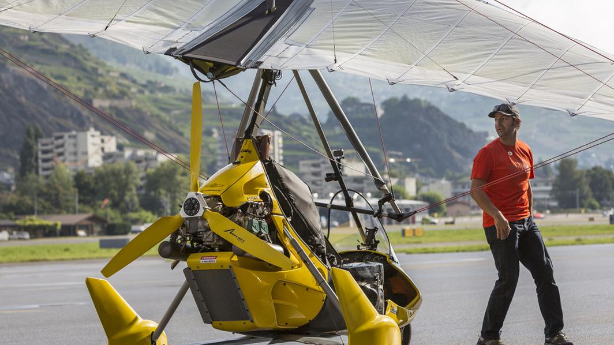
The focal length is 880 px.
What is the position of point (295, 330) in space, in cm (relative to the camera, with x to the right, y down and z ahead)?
(-10, 137, 764)

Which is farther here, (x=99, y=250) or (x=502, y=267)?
(x=99, y=250)

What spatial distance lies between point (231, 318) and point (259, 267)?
496 mm

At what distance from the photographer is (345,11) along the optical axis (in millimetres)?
8372

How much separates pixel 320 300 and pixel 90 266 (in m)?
28.0

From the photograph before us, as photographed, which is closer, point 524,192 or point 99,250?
point 524,192

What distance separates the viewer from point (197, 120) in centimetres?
773

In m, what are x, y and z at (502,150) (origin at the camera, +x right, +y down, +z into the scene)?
(2.01, -0.23, 9.10)

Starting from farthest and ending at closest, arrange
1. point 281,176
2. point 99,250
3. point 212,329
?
point 99,250 > point 212,329 > point 281,176

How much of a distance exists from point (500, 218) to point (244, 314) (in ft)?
9.39

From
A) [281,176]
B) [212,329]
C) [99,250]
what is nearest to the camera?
[281,176]

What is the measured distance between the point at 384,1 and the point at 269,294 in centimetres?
314

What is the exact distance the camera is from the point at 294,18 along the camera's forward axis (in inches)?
324

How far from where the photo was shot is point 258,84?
8388mm

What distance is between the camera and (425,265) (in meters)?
26.4

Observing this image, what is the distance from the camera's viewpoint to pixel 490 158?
29.6 feet

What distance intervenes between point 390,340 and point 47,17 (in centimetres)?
484

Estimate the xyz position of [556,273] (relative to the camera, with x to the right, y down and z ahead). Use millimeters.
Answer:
(5779, 2350, 20640)

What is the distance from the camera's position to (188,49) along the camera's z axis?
7823 mm

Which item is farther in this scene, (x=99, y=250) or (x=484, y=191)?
(x=99, y=250)

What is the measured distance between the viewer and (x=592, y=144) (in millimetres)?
6911

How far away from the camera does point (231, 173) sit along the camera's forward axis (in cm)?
755

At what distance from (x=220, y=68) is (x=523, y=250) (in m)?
3.69
